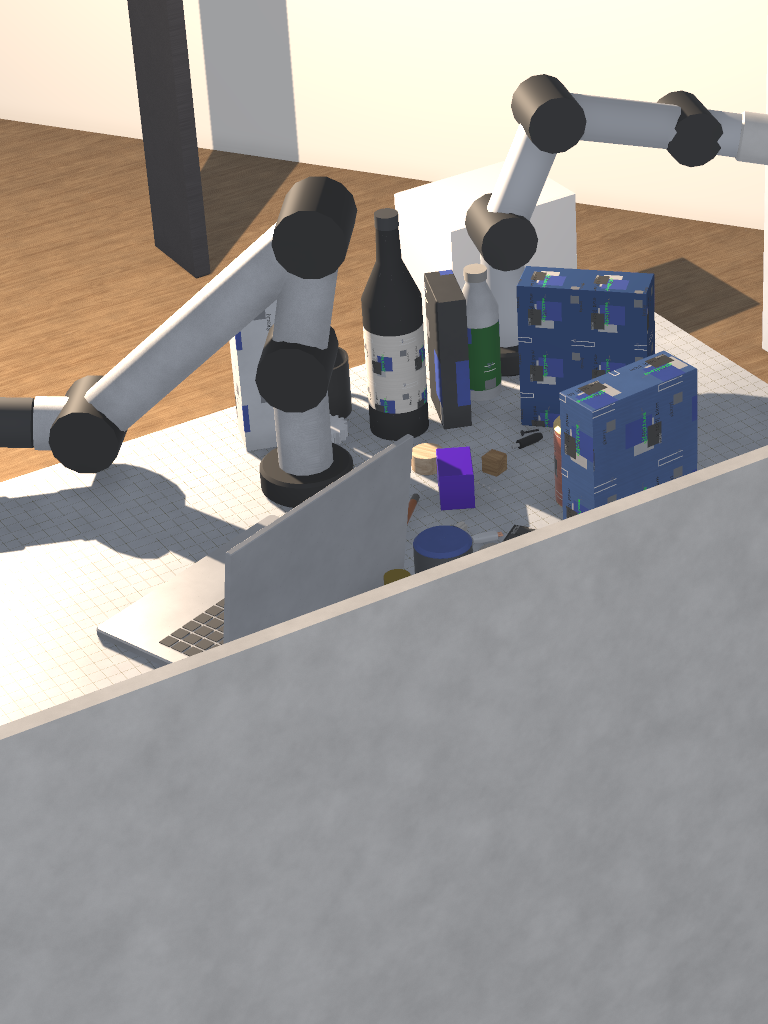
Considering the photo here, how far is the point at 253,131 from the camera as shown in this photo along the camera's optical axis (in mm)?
6361

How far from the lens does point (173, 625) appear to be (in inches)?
120.46

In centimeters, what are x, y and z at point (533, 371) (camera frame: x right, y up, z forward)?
(18.9, 17.8, 338.6)

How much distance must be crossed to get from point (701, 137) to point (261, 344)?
664 millimetres

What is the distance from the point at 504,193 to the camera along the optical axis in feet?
11.287

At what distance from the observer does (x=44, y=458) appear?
5205 mm

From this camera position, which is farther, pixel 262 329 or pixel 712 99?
pixel 712 99

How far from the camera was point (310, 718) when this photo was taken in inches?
101.05

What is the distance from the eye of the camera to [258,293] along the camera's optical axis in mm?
3171

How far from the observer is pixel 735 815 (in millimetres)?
2948

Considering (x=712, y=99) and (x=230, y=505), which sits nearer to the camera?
(x=230, y=505)

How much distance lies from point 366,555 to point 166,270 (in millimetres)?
2921

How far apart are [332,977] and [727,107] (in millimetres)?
3420

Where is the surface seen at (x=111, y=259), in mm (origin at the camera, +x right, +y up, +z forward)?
(-606, 561, 5952)

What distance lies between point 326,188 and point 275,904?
35.87 inches

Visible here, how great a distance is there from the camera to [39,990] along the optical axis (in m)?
2.540
